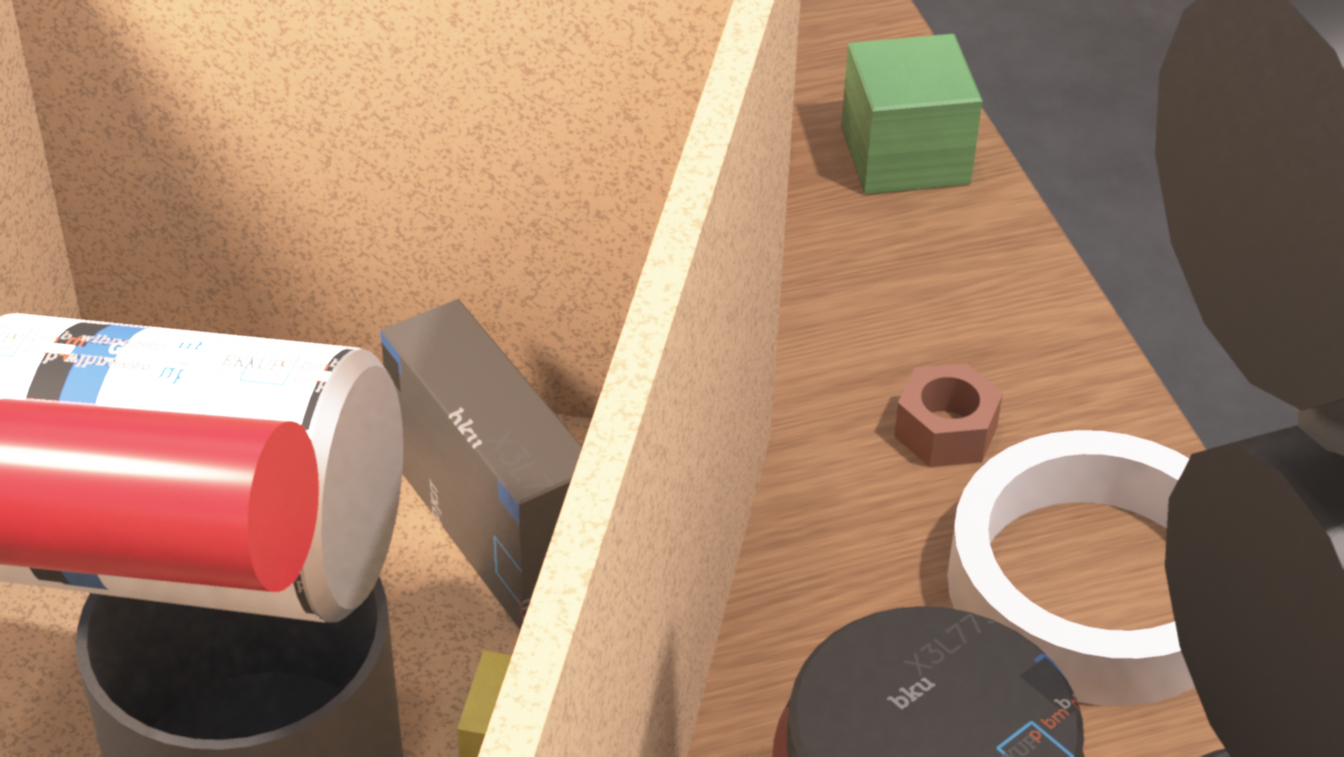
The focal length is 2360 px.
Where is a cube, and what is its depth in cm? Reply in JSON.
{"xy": [910, 113], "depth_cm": 89.2}
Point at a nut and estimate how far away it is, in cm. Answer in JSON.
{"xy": [949, 397], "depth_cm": 82.9}
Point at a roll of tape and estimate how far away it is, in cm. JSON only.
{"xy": [1064, 480], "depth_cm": 79.6}
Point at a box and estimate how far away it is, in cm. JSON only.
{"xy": [480, 448], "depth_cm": 72.7}
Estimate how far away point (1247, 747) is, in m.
0.562
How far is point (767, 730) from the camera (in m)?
0.734
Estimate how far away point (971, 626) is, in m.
0.633
